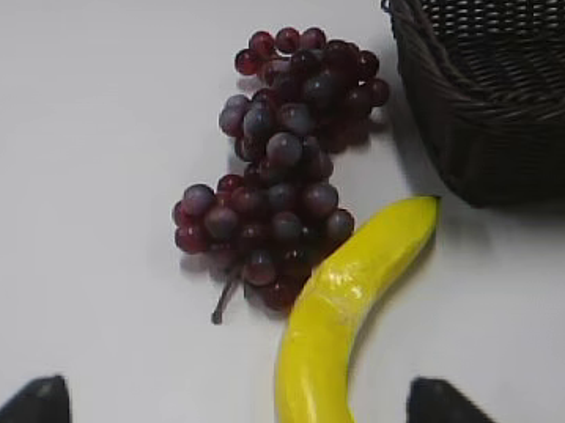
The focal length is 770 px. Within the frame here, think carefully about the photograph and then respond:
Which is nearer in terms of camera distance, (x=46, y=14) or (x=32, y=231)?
(x=32, y=231)

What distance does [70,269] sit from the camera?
1.375ft

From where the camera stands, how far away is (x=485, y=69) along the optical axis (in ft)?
1.71

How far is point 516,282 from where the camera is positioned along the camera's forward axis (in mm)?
428

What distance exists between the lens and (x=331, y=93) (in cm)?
46.0

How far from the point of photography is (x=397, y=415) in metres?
0.37

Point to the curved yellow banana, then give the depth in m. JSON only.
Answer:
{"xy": [337, 357], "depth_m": 0.354}

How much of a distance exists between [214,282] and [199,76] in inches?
7.14

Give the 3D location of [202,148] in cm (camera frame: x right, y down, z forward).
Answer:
(-5.1, -4.0, 49.1)

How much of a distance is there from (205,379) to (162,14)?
31.7cm

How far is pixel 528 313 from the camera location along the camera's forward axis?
1.359ft

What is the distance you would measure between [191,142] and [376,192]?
12.2 centimetres

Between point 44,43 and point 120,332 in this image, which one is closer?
point 120,332

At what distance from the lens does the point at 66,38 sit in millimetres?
561

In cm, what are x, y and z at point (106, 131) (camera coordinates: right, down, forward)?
(-11.5, -5.2, 49.6)

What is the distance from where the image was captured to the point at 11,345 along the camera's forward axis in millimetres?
384

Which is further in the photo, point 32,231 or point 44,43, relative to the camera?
point 44,43

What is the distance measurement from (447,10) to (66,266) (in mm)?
296
